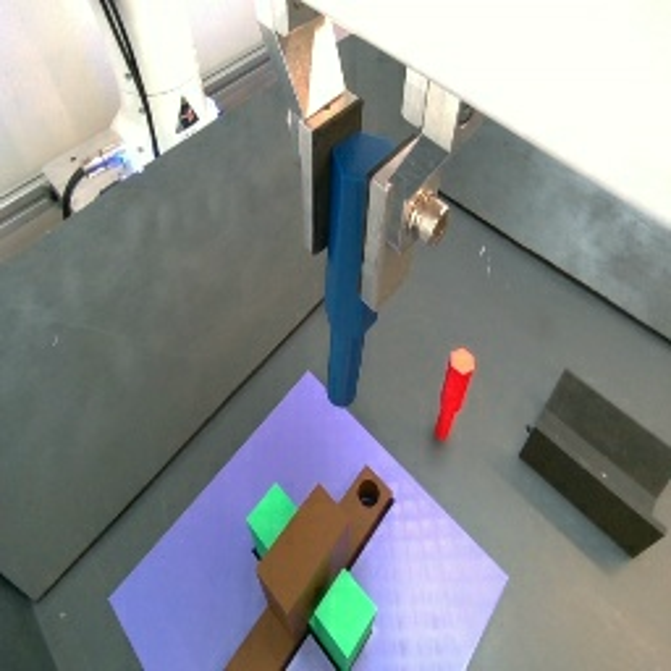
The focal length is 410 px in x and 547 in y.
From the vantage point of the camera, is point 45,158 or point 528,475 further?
point 45,158

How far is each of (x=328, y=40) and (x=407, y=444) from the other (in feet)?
1.200

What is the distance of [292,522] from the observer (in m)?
0.274

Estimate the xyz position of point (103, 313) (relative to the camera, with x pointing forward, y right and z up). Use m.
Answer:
(0.404, -0.222, 0.019)

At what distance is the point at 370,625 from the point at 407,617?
0.043 meters

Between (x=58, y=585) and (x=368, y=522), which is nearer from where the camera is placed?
(x=368, y=522)

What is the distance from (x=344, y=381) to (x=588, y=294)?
0.499 meters

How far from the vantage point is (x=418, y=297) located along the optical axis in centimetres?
55.2

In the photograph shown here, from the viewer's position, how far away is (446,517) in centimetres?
35.5

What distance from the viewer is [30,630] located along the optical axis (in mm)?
356

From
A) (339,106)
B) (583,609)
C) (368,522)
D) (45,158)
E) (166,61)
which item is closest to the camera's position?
(339,106)

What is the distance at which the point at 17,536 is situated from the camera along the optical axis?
0.365 meters

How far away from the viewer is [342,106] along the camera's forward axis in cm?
13.8

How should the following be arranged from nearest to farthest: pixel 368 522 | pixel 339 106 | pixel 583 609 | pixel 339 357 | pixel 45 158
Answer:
pixel 339 106 → pixel 339 357 → pixel 368 522 → pixel 583 609 → pixel 45 158

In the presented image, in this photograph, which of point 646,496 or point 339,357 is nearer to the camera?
point 339,357

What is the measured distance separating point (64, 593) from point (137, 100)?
44.8cm

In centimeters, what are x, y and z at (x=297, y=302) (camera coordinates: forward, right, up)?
(52.2, -3.8, 3.4)

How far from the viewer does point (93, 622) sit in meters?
0.368

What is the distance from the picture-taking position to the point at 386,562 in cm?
33.8

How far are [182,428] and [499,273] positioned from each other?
0.441 m

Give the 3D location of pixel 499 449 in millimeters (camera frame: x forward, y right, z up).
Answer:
(444, 186, -91)

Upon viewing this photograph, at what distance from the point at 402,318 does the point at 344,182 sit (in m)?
0.415

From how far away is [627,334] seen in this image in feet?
1.696
